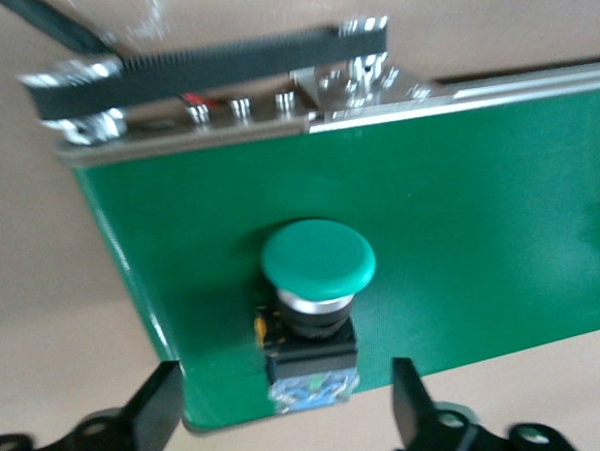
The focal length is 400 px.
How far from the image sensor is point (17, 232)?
20.4cm

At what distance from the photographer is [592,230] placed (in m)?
0.185

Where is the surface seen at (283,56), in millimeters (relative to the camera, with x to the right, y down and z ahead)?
(-6, -60, 140)

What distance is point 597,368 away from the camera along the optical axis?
1.295 ft

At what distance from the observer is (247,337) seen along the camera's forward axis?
179 millimetres

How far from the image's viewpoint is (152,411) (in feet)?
0.413

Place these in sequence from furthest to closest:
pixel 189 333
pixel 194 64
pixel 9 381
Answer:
pixel 9 381 → pixel 189 333 → pixel 194 64

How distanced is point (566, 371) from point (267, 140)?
413 millimetres

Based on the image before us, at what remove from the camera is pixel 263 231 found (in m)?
0.151

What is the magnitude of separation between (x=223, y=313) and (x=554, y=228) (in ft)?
0.505

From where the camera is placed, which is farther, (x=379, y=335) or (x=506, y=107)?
(x=379, y=335)

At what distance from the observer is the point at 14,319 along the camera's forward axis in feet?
0.758

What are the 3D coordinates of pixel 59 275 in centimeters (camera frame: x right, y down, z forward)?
(-13.1, 2.7, 22.2)

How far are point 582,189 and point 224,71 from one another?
0.159 m

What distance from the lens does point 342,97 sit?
5.74 inches

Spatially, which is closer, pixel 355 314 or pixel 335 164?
pixel 335 164

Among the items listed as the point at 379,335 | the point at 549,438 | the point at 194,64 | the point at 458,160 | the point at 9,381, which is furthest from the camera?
the point at 9,381

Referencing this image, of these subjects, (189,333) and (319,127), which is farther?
(189,333)

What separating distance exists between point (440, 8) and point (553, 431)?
177 millimetres

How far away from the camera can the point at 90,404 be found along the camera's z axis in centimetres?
27.9

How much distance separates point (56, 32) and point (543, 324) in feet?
0.889

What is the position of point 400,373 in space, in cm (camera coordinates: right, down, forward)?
(3.5, 5.1, 13.7)

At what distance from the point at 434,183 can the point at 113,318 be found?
201 mm
